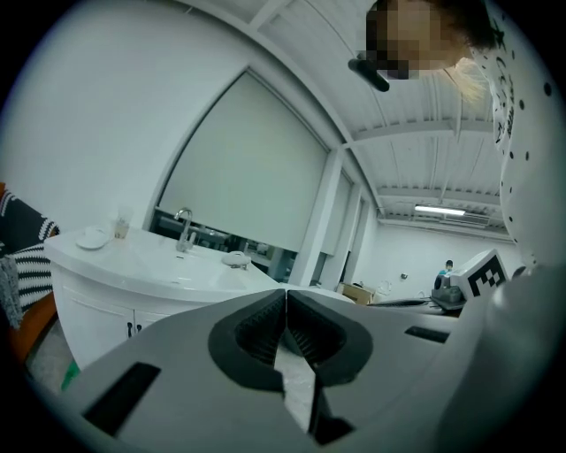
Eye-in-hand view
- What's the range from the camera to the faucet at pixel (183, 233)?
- roughly 0.66 metres
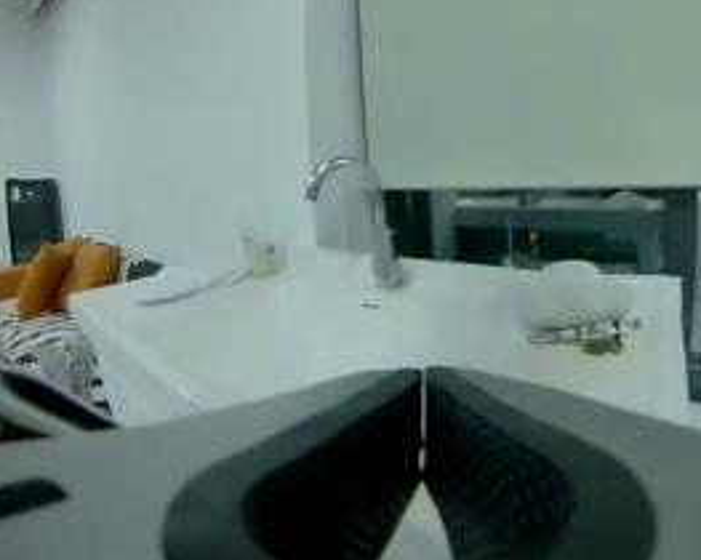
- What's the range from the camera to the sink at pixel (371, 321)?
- roughly 0.71 metres
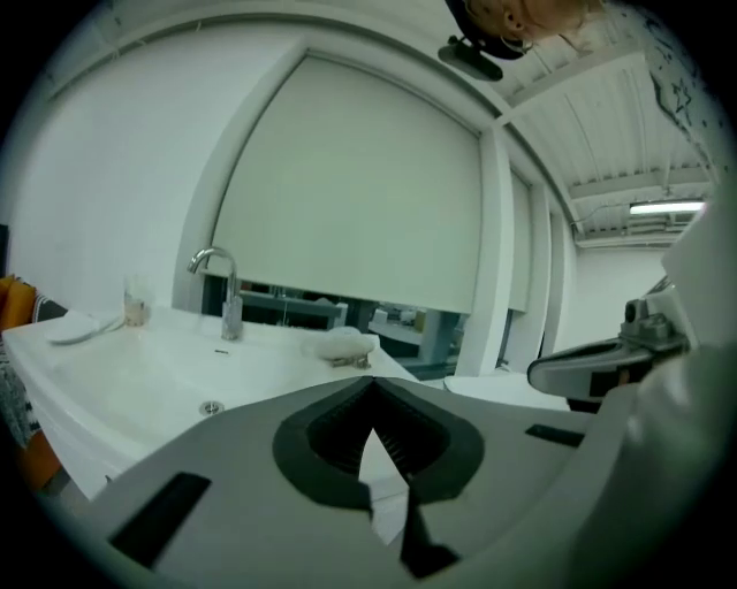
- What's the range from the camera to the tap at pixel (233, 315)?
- roughly 0.41 metres
